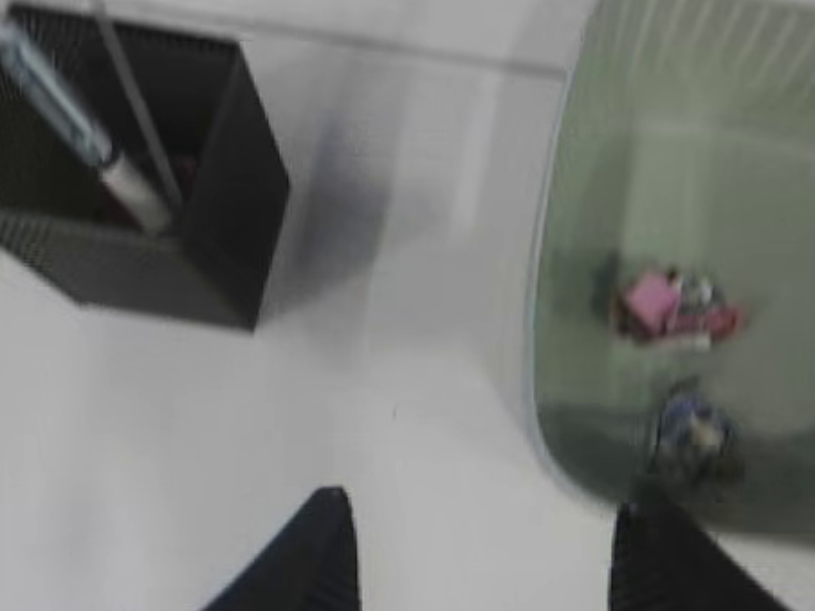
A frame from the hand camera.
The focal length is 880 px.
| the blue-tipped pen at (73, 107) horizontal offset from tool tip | 12 centimeters left. |
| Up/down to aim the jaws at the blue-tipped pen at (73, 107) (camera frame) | Up. |
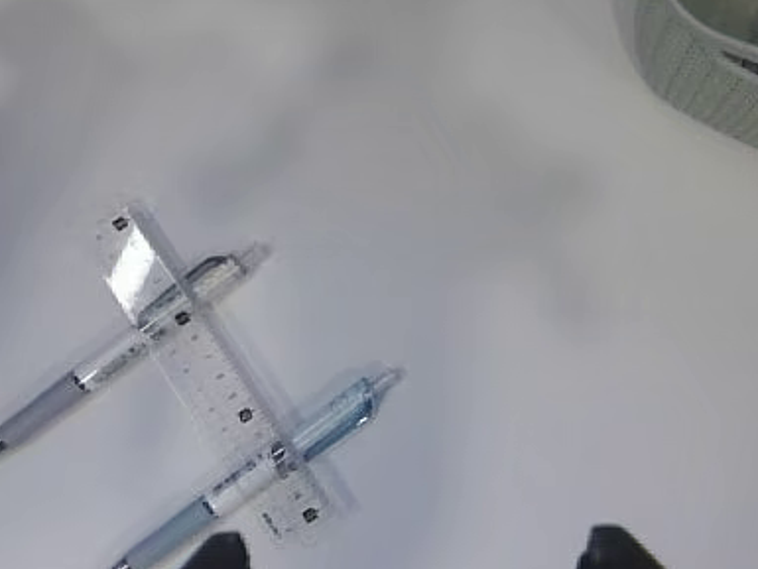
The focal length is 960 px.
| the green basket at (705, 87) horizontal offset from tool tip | 12 centimeters right. |
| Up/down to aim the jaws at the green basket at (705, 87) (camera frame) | Up. |
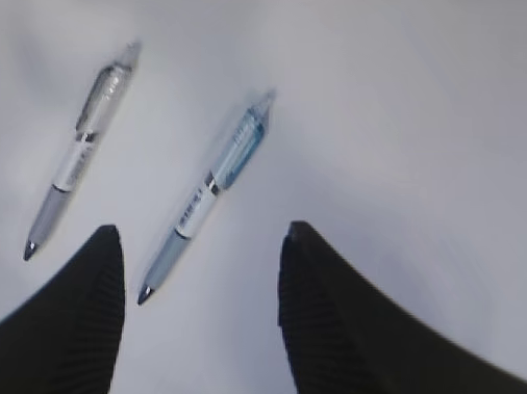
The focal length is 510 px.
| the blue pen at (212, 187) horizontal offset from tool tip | 1 centimeter right. |
